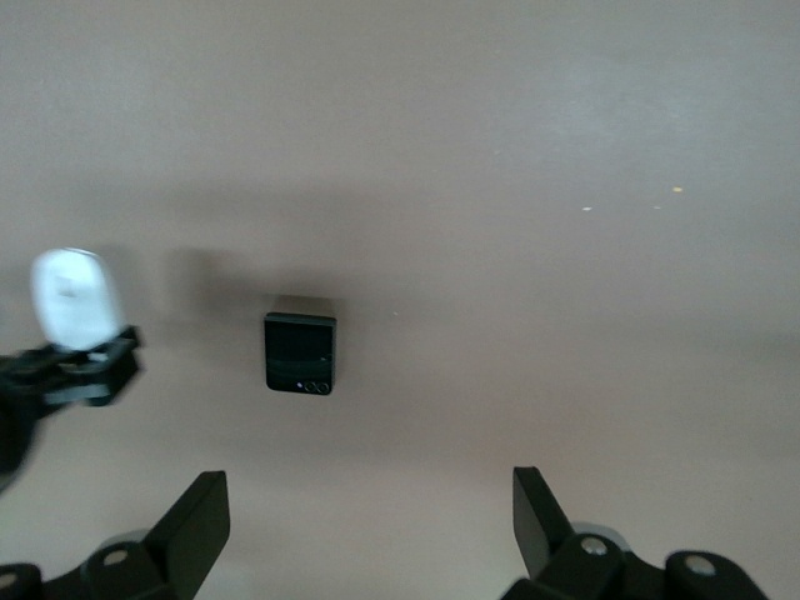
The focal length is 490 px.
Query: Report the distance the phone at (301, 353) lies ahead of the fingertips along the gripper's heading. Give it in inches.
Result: 12.8 inches or so.
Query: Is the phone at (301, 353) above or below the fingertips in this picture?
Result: The phone at (301, 353) appears above the fingertips in the picture.
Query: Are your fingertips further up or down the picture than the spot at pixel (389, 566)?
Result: The fingertips are further up in the picture.
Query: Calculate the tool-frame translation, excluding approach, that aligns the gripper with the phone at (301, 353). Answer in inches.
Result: The gripper should go 3.5 inches to the left and 1.2 inches down.
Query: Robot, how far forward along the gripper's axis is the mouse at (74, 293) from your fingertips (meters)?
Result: 0.242 meters from the fingertips.
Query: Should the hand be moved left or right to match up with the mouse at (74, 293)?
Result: Looks like left.
